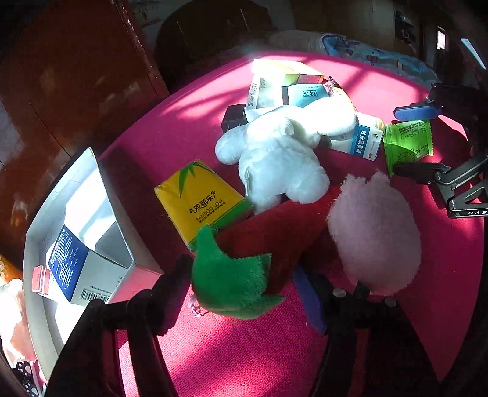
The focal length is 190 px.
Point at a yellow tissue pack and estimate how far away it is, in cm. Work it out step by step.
Pixel: (201, 201)
Edges: (170, 219), (226, 182)
Apparent span = sqrt((226 - 170)**2 + (219 - 182)**2) = 67 px
True span ~ 5.0 cm
Distance from the camera = focal length * true span / apparent span = 190 * 5.0 / 67 = 14.2 cm
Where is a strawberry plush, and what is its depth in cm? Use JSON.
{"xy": [244, 244], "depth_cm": 8.9}
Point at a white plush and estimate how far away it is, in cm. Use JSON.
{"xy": [281, 152], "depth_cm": 11.0}
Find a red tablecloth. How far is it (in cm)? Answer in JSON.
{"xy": [244, 351], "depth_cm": 9.7}
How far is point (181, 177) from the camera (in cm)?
15.0
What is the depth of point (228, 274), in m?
0.079
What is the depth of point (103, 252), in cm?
15.9
